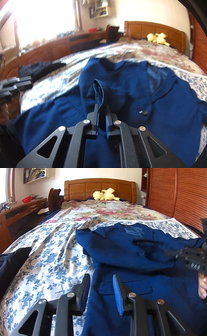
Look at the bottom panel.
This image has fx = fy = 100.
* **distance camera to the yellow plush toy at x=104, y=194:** 1.501 metres
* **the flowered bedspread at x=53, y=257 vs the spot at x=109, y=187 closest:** the flowered bedspread at x=53, y=257
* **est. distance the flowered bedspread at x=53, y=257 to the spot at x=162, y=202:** 1.571 metres
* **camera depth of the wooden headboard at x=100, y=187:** 1.544 metres
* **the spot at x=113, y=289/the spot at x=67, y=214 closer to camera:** the spot at x=113, y=289
